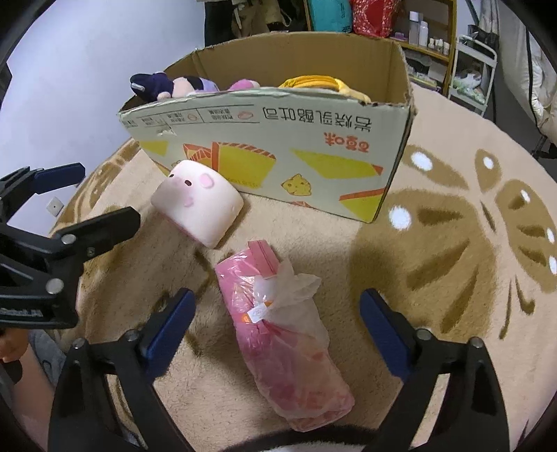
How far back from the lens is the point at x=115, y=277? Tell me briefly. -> It's about 17.9 centimetres away.
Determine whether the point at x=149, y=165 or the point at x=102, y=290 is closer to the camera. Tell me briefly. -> The point at x=102, y=290 is nearer the lens.
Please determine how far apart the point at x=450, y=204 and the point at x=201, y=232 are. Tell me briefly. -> Roughly 22.2 centimetres in a straight line.
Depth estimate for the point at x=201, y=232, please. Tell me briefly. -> 15.4 centimetres, roughly.
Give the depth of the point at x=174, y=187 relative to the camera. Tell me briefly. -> 15.3 centimetres, roughly.
